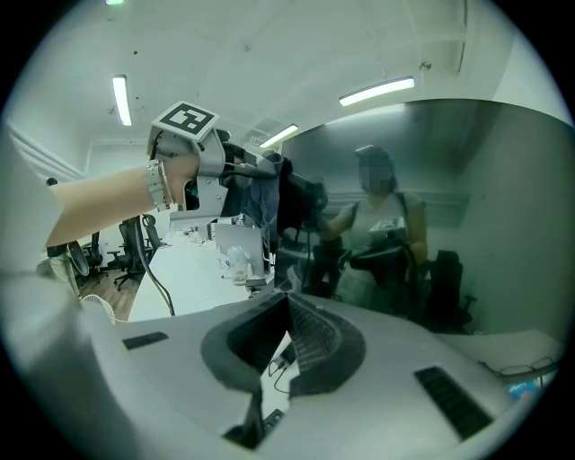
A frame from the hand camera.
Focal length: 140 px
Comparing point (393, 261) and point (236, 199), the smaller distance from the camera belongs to point (393, 261).
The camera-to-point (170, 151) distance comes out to twelve centimetres.
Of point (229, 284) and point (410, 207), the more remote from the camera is point (229, 284).
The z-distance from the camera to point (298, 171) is twenty-two centimetres.
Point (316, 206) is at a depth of twenty centimetres.
